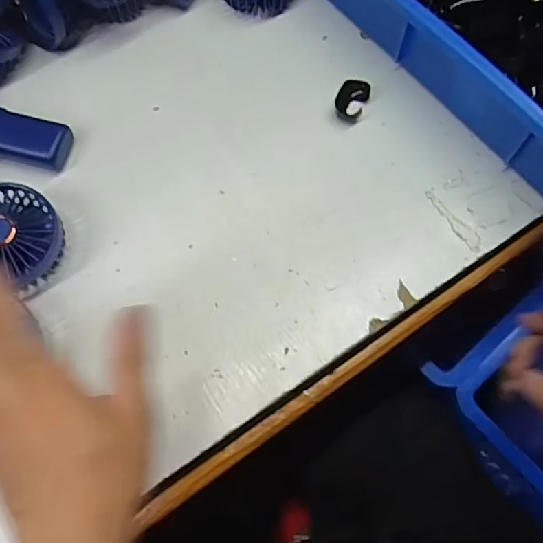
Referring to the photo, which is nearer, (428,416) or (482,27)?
(482,27)

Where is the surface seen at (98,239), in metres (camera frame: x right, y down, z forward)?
(-0.154, -0.028, 0.451)

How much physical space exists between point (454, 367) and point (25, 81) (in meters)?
0.57

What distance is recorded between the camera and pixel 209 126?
496 mm

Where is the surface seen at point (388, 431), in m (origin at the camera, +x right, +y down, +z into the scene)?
(0.130, 0.179, 0.565)

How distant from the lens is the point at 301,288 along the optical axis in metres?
0.43

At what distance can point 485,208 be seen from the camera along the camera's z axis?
18.18 inches

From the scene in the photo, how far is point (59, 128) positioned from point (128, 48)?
0.13 metres

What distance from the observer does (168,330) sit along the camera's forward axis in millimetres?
421

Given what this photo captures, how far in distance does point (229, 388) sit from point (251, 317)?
0.201 feet

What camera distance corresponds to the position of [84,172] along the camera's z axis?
0.48 m

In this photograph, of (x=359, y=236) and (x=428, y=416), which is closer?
(x=359, y=236)

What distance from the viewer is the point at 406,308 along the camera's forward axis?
0.43m

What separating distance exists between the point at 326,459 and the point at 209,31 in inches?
19.22

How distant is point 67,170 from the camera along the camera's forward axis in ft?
1.56

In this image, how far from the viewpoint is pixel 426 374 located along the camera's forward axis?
60.0 cm

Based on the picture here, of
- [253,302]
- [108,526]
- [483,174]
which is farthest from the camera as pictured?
[483,174]

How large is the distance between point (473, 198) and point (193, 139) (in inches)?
10.63

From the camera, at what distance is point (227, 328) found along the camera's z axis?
42.3 centimetres

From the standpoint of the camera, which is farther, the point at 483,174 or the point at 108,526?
the point at 483,174

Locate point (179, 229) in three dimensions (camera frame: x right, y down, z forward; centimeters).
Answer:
(-8.3, -3.8, 45.5)

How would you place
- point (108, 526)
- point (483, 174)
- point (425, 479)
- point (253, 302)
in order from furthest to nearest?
point (425, 479)
point (483, 174)
point (253, 302)
point (108, 526)

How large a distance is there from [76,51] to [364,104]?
1.006 ft
